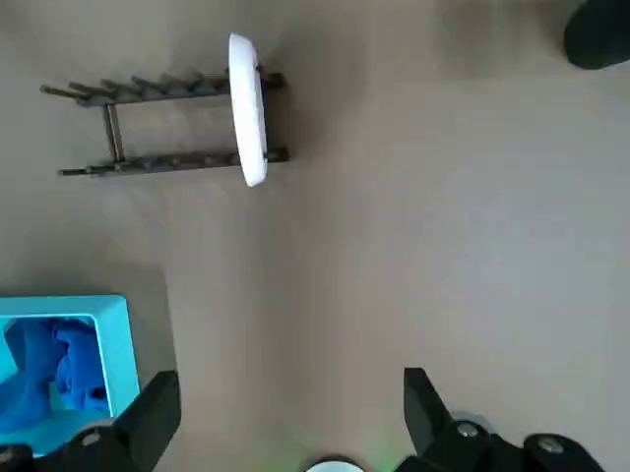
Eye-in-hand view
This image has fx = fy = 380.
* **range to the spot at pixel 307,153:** 23.1 in
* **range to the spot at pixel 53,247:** 24.8 in
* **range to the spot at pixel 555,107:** 22.2 in
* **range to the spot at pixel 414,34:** 21.5 in
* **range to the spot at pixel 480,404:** 26.5 in
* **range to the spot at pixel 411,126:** 22.6 in
